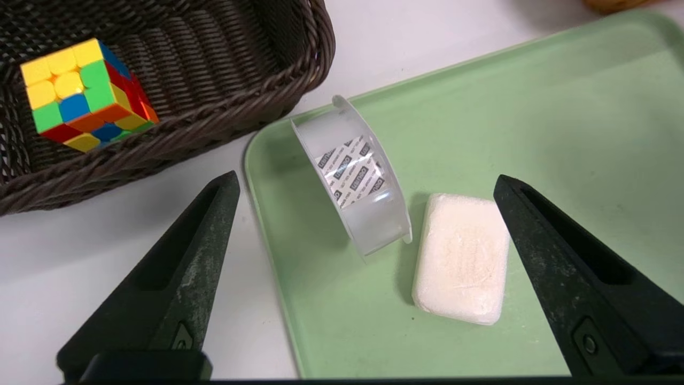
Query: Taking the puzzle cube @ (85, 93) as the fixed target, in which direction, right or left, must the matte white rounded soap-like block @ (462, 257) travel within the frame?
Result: left
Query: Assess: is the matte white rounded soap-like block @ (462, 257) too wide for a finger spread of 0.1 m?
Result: No.
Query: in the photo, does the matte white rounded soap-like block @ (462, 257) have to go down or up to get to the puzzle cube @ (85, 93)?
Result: up
